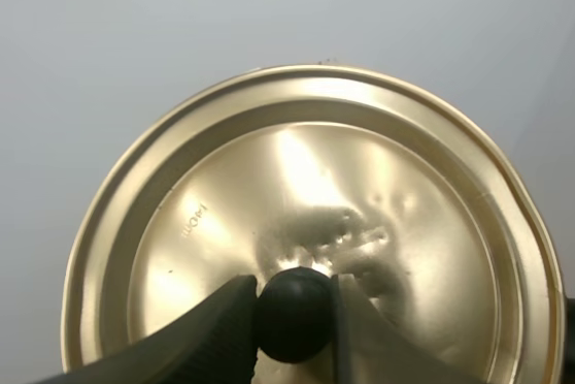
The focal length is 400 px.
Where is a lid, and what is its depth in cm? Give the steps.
Pixel: (331, 169)
Endpoints: (94, 202), (558, 268)
Apparent span = √((558 - 94)² + (268 - 202)²) = 469 px
Physical span ≈ 16.0 cm
Distance from the camera = focal length · physical span / apparent span = 400 · 16.0 / 469 = 13.6 cm
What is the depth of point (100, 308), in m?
0.139
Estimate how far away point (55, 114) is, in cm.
41.2
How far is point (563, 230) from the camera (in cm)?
60.1
